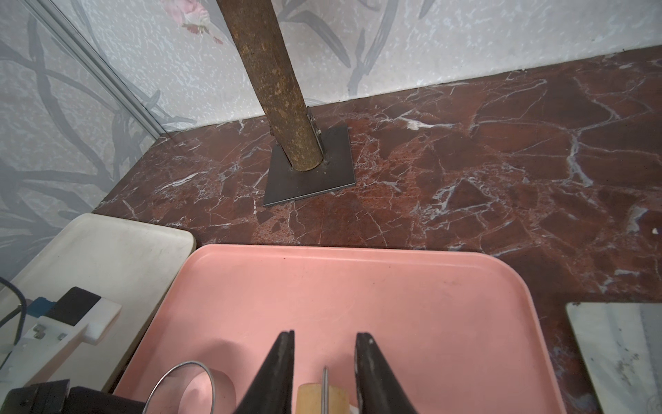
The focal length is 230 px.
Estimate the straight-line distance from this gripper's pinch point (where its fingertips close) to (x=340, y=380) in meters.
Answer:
0.03

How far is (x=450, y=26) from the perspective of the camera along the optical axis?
0.38 m

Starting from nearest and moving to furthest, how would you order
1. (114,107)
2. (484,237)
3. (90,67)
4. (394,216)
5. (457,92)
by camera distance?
(484,237), (394,216), (457,92), (90,67), (114,107)

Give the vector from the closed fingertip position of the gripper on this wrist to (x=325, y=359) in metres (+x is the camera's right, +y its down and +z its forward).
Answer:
(0.001, 0.076, 0.114)

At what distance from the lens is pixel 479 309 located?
197mm

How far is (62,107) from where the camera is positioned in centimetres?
51.8

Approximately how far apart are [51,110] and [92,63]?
0.446 ft

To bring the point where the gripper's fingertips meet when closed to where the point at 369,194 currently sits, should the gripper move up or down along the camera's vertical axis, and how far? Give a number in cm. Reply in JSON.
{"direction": "up", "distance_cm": 6.9}

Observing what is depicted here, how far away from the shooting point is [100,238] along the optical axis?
1.422 ft

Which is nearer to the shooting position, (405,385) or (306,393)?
(306,393)

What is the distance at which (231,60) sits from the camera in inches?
19.71

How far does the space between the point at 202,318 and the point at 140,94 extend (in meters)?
0.63

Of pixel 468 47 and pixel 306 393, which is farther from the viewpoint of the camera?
pixel 468 47

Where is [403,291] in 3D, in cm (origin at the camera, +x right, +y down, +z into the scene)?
(7.7, 7.4, 22.4)

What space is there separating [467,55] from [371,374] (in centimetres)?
49.9

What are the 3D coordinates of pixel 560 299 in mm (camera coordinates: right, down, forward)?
(192, 69, 188)

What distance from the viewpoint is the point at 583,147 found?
0.26 meters

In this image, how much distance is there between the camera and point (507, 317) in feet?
0.62

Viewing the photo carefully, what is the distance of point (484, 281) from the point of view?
20.8 centimetres

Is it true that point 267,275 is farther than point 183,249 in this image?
No

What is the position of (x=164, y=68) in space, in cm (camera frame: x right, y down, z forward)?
(-37.3, -30.7, 54.8)

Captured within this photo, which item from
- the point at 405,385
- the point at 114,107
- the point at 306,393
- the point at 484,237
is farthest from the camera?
the point at 114,107

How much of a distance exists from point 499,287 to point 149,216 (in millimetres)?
536

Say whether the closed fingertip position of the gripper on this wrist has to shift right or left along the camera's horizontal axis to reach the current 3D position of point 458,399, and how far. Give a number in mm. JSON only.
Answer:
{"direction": "right", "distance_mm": 98}

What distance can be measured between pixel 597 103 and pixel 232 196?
0.51 meters

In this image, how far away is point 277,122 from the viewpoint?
308 mm

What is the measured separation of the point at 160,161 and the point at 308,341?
1.815ft
